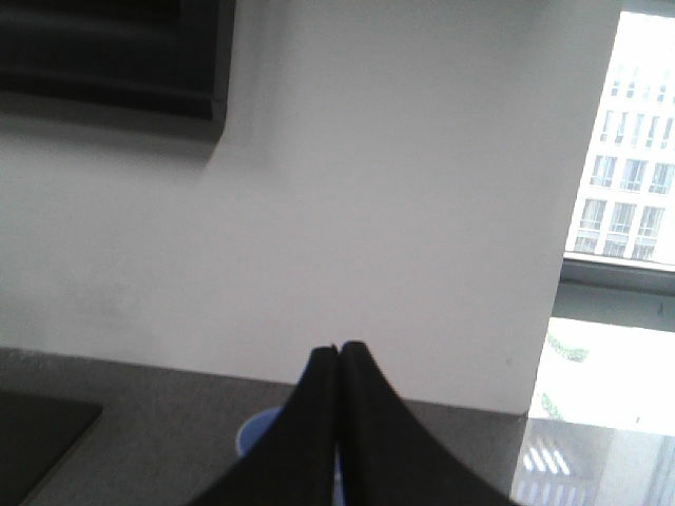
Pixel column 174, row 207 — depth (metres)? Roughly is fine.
0.58
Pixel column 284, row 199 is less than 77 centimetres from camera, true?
yes
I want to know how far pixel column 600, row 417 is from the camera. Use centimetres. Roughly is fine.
62
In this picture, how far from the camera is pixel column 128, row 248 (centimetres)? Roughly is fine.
59
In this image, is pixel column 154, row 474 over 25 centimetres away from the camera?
yes
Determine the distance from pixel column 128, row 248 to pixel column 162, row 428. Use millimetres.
205
